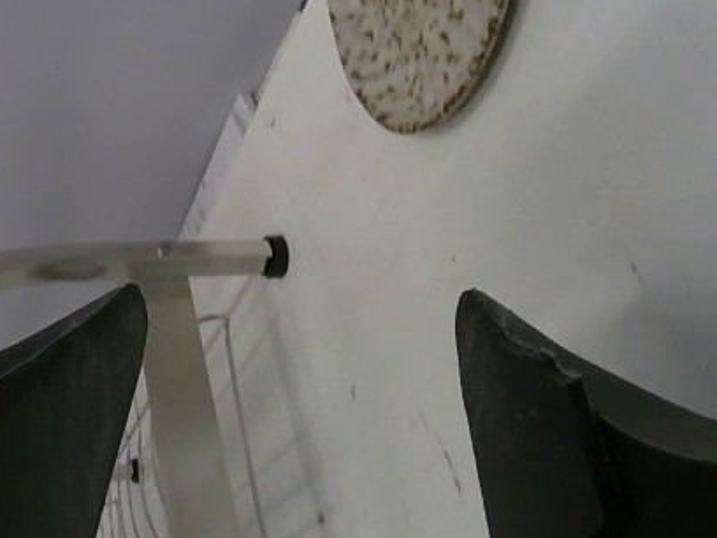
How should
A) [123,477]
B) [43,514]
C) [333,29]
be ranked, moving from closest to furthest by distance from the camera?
[43,514], [333,29], [123,477]

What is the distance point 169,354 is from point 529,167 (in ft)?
0.65

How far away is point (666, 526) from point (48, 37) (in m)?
0.39

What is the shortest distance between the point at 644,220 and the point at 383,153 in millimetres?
127

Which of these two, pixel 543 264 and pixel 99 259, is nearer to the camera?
pixel 543 264

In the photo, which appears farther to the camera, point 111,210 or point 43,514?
point 111,210

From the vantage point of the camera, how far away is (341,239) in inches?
12.43

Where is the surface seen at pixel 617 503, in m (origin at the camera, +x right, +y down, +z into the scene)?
(0.026, 0.024, 0.071)

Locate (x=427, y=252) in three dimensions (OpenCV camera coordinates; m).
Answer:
(0.026, -0.007, 0.261)

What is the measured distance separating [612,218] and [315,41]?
196mm

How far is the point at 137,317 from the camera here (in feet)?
0.47

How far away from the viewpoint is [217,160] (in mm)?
474

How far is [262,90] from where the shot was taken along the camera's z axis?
417mm

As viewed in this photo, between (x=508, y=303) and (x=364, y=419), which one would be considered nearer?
(x=508, y=303)

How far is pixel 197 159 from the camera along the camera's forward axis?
18.94 inches

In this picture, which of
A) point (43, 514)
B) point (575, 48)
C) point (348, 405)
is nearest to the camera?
point (43, 514)

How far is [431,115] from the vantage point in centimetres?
24.2

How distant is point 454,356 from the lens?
0.818 ft

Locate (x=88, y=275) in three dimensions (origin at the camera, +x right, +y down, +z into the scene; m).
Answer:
(-0.126, 0.003, 0.315)

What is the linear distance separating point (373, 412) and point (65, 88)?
265mm

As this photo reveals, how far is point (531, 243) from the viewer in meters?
0.22

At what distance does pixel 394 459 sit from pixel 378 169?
0.12m

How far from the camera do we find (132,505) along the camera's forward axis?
666 millimetres
